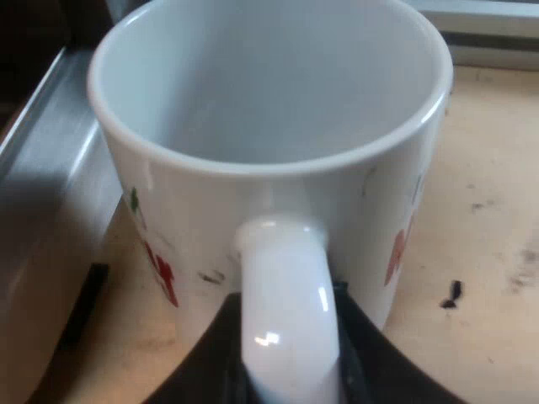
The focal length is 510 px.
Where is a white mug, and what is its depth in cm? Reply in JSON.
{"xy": [270, 126], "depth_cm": 17.8}
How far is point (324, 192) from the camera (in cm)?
10.5
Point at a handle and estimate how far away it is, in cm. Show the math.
Position in the image: (289, 316)
Opposite edges: (242, 313), (334, 308)
Apparent size = √((334 − 242)² + (313 − 308)²) = 92 px
Actual size ≈ 1.6 cm
Depth = focal length × actual size ÷ apparent size = 510 × 1.6 ÷ 92 = 8.9 cm
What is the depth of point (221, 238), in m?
0.11
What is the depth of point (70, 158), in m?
0.17
